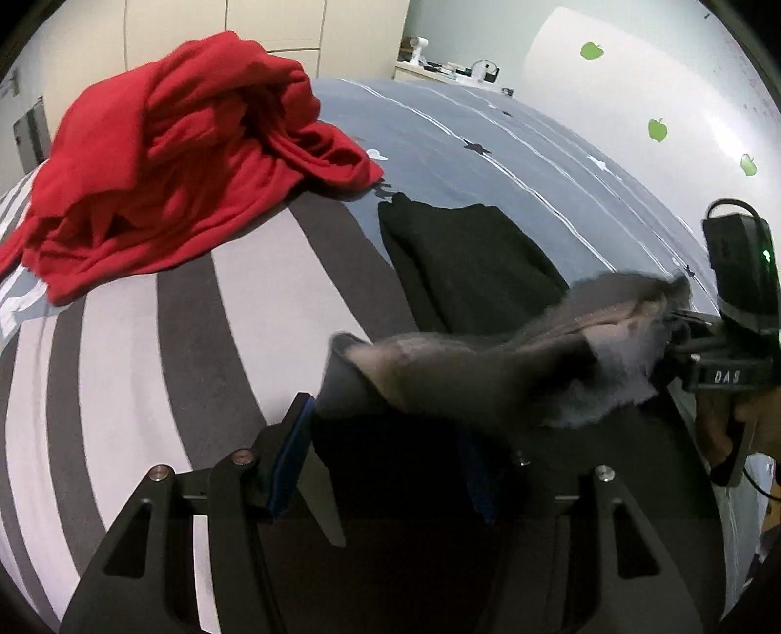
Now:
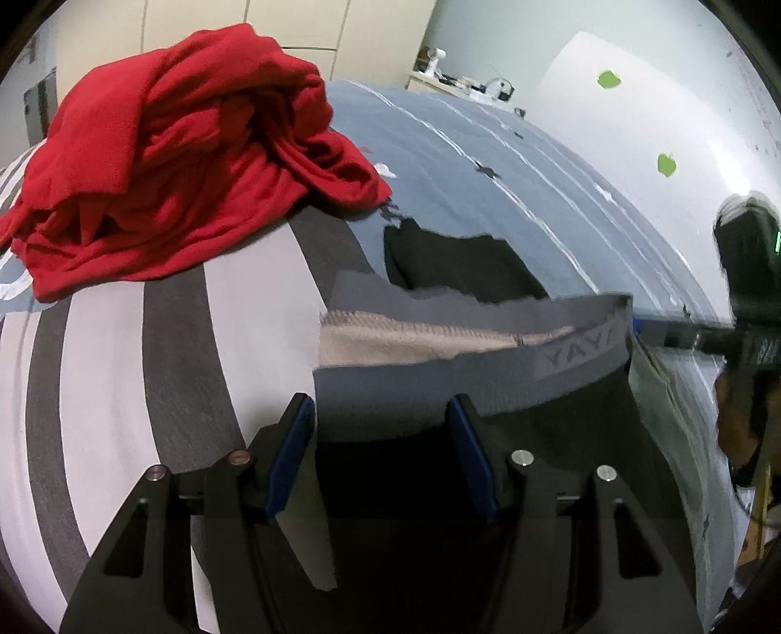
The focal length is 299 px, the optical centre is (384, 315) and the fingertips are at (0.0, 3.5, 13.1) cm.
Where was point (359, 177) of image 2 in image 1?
[351, 160]
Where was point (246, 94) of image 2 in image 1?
[237, 94]
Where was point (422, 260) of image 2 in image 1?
[419, 232]
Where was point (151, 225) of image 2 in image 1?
[159, 219]
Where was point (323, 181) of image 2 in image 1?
[317, 167]
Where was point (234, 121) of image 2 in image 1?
[229, 118]
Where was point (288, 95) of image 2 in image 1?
[276, 92]
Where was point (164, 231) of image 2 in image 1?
[171, 224]
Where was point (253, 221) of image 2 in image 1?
[254, 208]
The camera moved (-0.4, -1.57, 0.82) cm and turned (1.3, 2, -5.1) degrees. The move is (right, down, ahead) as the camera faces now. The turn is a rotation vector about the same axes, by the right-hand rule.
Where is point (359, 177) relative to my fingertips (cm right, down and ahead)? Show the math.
Same point in image 1: (351, 160)
Lens distortion: too large to triangulate
Depth by eye ≈ 20.7 cm
Right of the camera ≈ -1.9 cm
Down from the camera ≈ -10.4 cm
From the fingertips = (right, down, depth) - fingertips = (-1.9, -10.4, 20.7) - (0.0, 3.5, 13.1) = (-1.9, -13.9, 7.6) cm
Is that point where the fingertips would close? no
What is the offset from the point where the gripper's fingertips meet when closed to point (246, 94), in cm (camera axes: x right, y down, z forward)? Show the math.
Same point in image 1: (237, 94)
Lens distortion: too large to triangulate
Depth by eye ≈ 12.5 cm
Right of the camera ≈ -8.1 cm
Down from the camera ≈ -13.0 cm
From the fingertips = (right, down, depth) - fingertips = (-8.1, -13.0, 12.5) - (0.0, 3.5, 13.1) = (-8.1, -16.5, -0.6) cm
Is that point where the fingertips would close? no
